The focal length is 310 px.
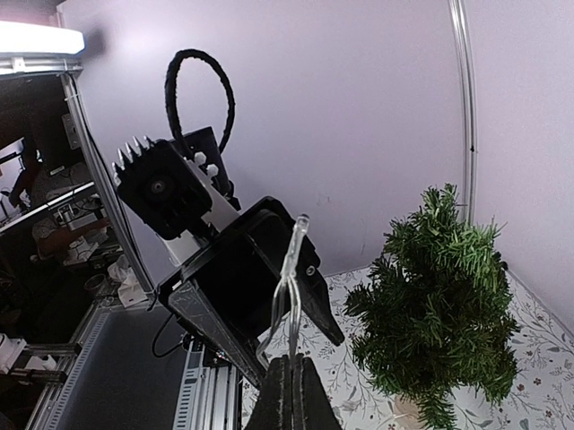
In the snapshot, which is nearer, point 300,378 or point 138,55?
point 300,378

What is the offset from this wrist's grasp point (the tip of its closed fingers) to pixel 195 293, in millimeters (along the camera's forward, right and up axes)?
(64, -52, 9)

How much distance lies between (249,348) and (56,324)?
113.83 inches

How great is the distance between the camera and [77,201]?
80.6cm

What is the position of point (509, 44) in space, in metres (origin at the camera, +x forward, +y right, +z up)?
(0.488, 0.498, 0.380)

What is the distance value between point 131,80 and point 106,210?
36.3cm

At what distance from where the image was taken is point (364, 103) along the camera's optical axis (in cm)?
71.1

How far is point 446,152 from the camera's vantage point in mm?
781

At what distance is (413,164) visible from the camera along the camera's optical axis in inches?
31.01

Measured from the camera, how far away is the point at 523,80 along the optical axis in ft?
1.601

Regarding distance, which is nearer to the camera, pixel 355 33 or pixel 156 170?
pixel 156 170

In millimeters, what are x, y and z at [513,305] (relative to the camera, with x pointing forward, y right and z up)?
(562, 530, -216)

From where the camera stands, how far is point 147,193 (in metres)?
0.136

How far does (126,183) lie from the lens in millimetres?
127

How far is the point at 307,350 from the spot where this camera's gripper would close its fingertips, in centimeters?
58.5

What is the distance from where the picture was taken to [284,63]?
0.660 m

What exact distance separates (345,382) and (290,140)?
1.846ft

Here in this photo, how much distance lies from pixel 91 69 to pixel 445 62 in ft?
3.044

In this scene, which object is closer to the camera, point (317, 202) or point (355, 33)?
point (355, 33)

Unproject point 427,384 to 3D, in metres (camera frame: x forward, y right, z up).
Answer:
(0.277, 0.154, -0.190)

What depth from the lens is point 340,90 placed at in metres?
0.695

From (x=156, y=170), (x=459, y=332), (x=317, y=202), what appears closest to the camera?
(x=156, y=170)

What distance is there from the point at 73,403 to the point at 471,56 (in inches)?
53.66

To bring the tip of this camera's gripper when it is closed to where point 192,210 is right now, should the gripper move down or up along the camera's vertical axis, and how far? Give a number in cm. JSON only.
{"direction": "up", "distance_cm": 5.3}

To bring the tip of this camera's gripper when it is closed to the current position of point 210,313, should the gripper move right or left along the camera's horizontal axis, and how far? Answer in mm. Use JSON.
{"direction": "left", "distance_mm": 41}

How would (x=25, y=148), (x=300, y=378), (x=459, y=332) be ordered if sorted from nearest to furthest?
(x=300, y=378) → (x=459, y=332) → (x=25, y=148)

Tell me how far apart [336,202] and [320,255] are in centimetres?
16.7
